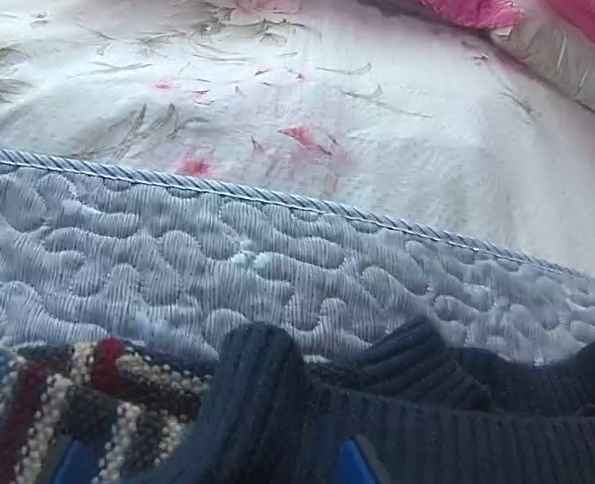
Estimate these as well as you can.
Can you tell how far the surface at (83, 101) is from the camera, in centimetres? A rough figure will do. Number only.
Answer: 30
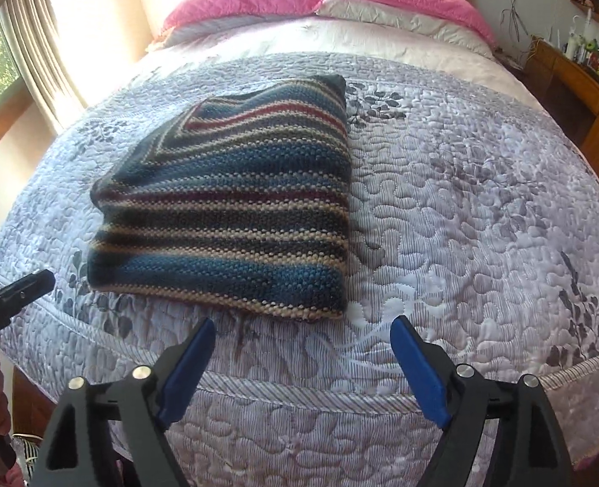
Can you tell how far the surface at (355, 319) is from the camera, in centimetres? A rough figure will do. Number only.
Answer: 19
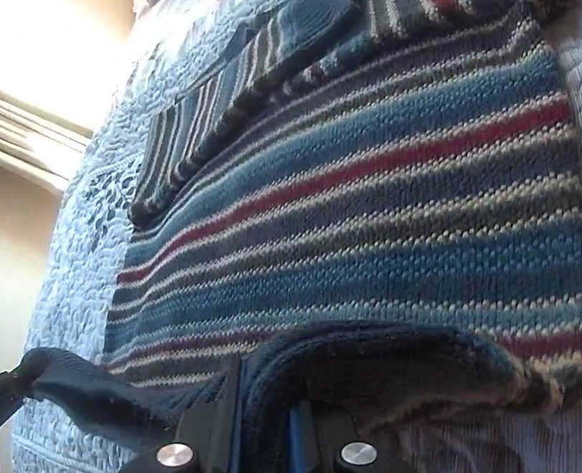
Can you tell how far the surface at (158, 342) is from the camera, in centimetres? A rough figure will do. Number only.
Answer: 39
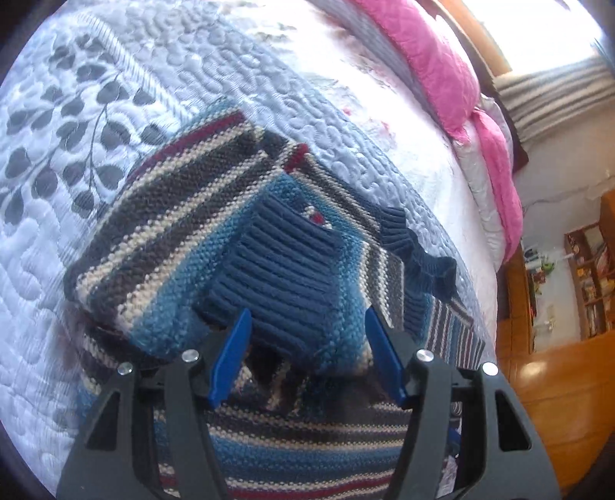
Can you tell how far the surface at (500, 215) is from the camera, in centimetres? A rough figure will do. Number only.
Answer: 72
